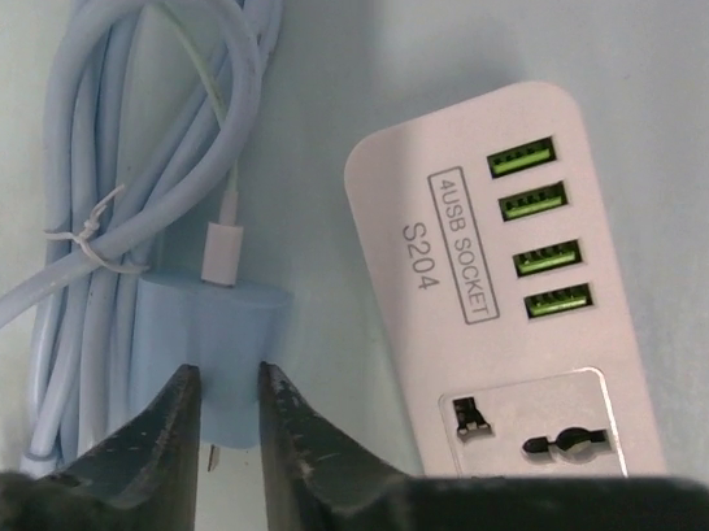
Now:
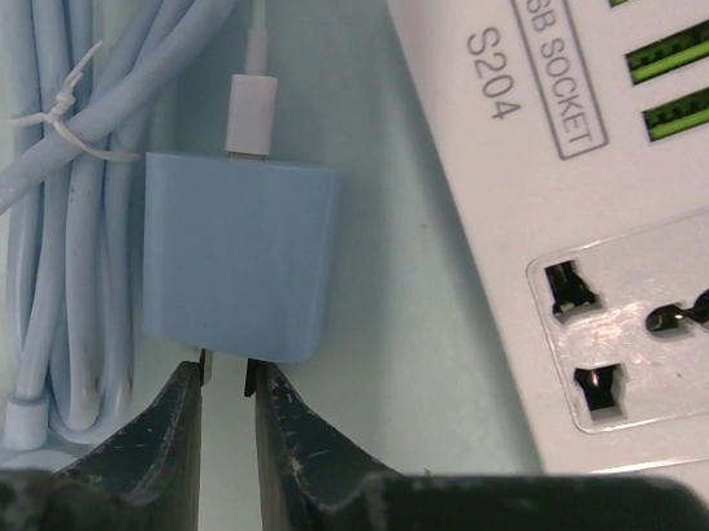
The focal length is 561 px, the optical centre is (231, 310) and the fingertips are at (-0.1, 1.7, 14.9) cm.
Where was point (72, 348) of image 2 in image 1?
[82, 417]
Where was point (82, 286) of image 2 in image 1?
[96, 368]
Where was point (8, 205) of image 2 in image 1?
[37, 300]
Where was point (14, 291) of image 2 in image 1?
[35, 364]
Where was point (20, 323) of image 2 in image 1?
[37, 393]
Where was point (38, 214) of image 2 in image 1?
[60, 308]
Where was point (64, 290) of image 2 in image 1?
[78, 372]
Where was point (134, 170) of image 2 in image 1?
[135, 287]
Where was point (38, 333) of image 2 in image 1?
[52, 403]
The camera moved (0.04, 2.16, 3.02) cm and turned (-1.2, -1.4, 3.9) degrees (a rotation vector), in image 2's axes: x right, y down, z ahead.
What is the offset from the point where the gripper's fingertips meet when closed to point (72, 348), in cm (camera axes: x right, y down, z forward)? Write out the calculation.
Match in image 1: (82, 417)
Lens distortion: small
With the camera's turn undone = (82, 417) rotated by (1.2, 1.4, -3.9) degrees = (104, 414)
Shift in y = 414 - 348 = 66 px
Pixels from centre = 414 - 310 = 104 px
Depth = (focal length * move down - pixels from centre * move ahead) / shift = (561 * 2.16 - 104 * 3.02) / 66 = (1211.76 - 314.08) / 66 = 897.68 / 66 = 13.6 cm
Right of the camera = (x - centre x) * depth / focal length = (72 - 231) * 13.6 / 561 = -3.9 cm
Down from the camera = (y - centre y) * depth / focal length = (348 - 310) * 13.6 / 561 = 0.9 cm
From the fingertips = (right, down, depth) - fingertips = (-3.9, 0.9, 13.6) - (-0.1, 1.7, 14.9) = (-3.8, -0.8, -1.3) cm
Between the fingers? maybe
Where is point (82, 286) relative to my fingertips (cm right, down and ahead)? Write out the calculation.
Match in image 1: (96, 368)
Lens distortion: small
With the camera's turn undone = (96, 368) rotated by (1.2, 1.4, -3.9) degrees = (114, 364)
Shift in y = 364 - 286 = 78 px
Pixels from centre = 364 - 310 = 54 px
Depth = (focal length * move down - pixels from centre * move ahead) / shift = (561 * 2.16 - 54 * 3.02) / 78 = (1211.76 - 163.08) / 78 = 1048.68 / 78 = 13.4 cm
Right of the camera = (x - centre x) * depth / focal length = (82 - 231) * 13.4 / 561 = -3.6 cm
Down from the camera = (y - centre y) * depth / focal length = (286 - 310) * 13.4 / 561 = -0.6 cm
From the fingertips = (right, down, depth) - fingertips = (-3.6, -0.6, 13.4) - (-0.1, 1.7, 14.9) = (-3.5, -2.3, -1.5) cm
Between the fingers? no
